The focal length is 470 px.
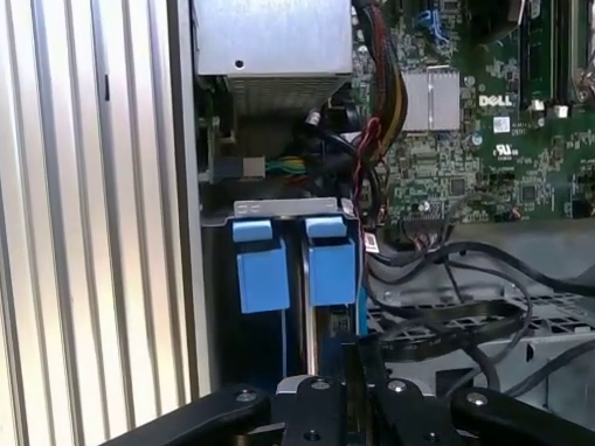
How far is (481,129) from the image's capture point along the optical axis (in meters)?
0.339

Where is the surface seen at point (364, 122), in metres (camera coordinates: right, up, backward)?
(0.044, 0.066, -0.301)

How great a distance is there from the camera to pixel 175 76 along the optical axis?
0.173 meters

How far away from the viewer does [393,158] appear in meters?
0.334

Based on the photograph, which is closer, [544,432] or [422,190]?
[544,432]

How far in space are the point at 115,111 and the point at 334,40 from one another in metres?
0.204

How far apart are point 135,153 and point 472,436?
0.967 feet

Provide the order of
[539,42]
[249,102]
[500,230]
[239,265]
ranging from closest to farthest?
[239,265] < [249,102] < [539,42] < [500,230]

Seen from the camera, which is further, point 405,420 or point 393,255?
point 393,255

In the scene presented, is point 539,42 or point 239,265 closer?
point 239,265

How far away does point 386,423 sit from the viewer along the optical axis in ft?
0.323

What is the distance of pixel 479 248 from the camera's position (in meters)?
0.356

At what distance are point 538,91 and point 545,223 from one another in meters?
0.109

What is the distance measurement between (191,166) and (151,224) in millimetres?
172

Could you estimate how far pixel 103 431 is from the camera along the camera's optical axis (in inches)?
13.54

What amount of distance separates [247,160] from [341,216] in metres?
0.069

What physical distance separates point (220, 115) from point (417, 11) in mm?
194

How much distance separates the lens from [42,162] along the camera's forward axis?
12.70 inches

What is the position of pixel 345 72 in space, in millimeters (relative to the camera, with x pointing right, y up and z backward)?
(19, 60, -182)

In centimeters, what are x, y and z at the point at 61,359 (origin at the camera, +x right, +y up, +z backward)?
(-16.9, -9.8, -33.5)

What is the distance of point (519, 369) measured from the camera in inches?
10.86

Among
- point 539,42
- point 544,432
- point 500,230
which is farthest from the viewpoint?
point 500,230

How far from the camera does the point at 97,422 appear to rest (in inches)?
13.50
